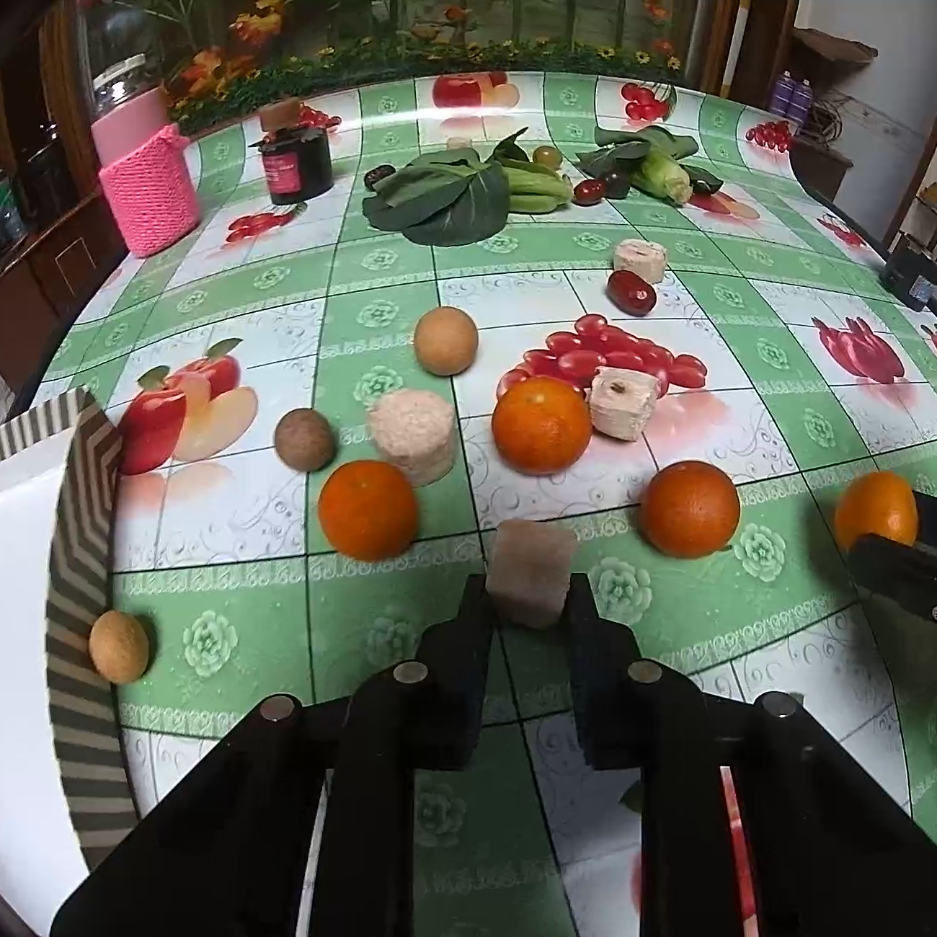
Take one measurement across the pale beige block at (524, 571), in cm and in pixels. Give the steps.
Physical size ≈ 2.1 cm
Edge pixels: (488, 564), (569, 581)
Apparent size = √((569 - 488)² + (581 - 564)²) = 83 px
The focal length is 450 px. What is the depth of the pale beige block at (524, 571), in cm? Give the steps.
Distance from the camera = focal length · physical size / apparent size = 450 · 2.1 / 83 = 11.4 cm
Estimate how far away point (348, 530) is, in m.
0.12
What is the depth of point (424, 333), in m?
0.16
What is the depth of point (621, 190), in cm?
28.5
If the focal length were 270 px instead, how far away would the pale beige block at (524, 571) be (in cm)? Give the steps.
Distance from the camera = focal length · physical size / apparent size = 270 · 2.1 / 83 = 6.8 cm
